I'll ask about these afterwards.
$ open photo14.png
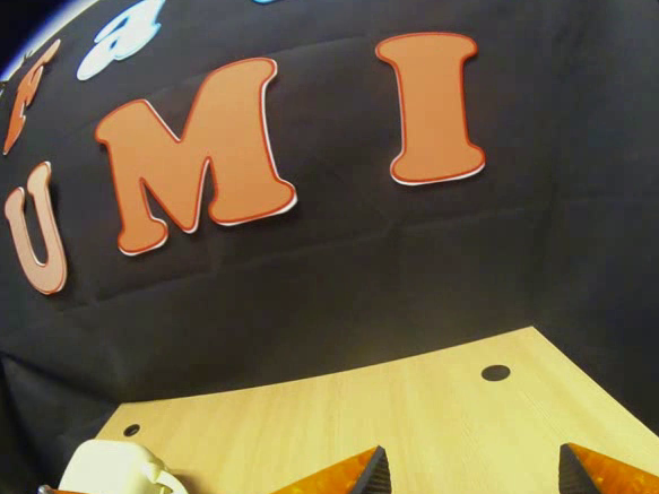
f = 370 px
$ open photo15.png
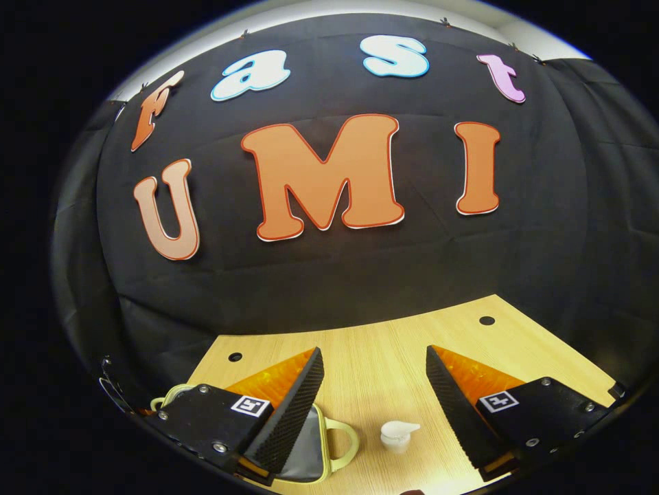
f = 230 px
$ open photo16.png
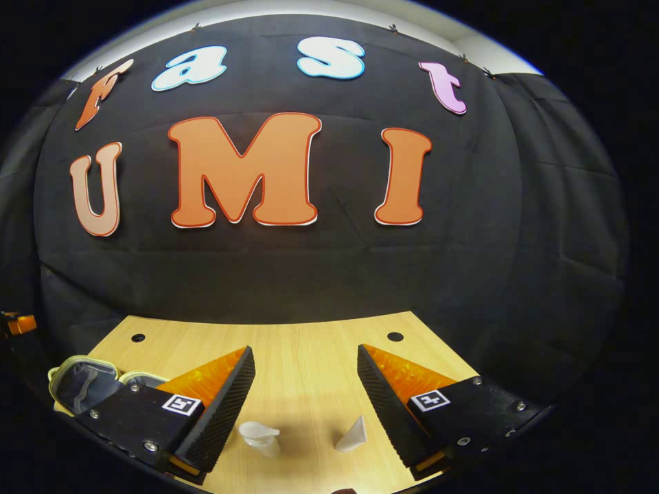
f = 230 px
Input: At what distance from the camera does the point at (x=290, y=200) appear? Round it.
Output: It's 19 in away.
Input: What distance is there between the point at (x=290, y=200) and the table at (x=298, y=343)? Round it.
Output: Around 18 in, point to point.
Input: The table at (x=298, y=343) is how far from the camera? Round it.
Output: That's 23 in.
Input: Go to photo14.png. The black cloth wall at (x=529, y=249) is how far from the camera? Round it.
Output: It's about 24 in away.
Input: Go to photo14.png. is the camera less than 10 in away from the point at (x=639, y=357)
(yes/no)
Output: No.
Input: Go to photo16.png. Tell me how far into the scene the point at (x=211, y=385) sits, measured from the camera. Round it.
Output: Close to 3 in.
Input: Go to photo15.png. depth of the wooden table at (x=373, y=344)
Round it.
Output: Maybe 23 in.
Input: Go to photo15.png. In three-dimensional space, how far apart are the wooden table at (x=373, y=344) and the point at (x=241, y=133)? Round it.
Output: Roughly 28 in.
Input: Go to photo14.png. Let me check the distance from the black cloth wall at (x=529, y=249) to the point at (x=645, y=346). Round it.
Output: Around 14 in, point to point.
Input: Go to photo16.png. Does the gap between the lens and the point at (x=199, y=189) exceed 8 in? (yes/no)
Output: Yes.
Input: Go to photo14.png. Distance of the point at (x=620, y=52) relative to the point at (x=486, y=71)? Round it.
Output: About 11 in.
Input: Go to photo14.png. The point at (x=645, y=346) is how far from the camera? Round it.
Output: That's 20 in.
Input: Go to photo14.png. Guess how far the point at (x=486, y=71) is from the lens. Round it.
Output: Looks like 21 in.
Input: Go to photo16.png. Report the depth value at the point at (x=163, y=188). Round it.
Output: It's 16 in away.
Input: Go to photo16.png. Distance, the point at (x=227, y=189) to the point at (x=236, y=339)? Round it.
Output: Close to 19 in.
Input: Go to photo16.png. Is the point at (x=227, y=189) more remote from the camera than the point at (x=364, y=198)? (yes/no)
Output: No.
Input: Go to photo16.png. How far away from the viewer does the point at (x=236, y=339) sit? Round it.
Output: Maybe 22 in.
